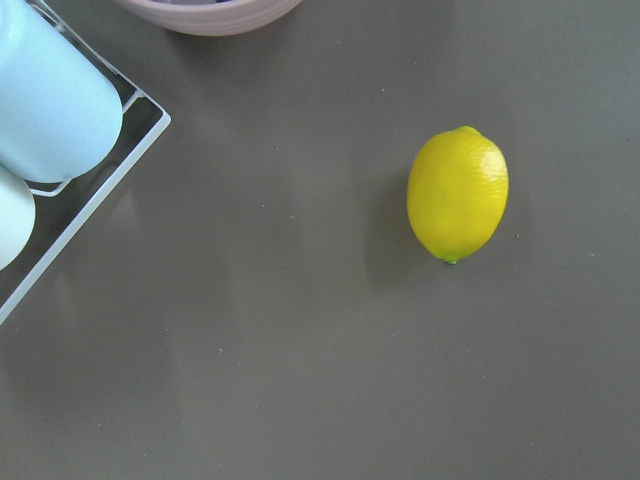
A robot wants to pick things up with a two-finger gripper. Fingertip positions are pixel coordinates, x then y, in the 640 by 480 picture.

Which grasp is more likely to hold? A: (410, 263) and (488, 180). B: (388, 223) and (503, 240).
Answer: B

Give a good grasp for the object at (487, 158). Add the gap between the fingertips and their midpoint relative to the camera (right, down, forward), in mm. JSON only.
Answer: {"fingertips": [[391, 192], [510, 200]], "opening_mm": 84, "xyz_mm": [92, -33, 326]}

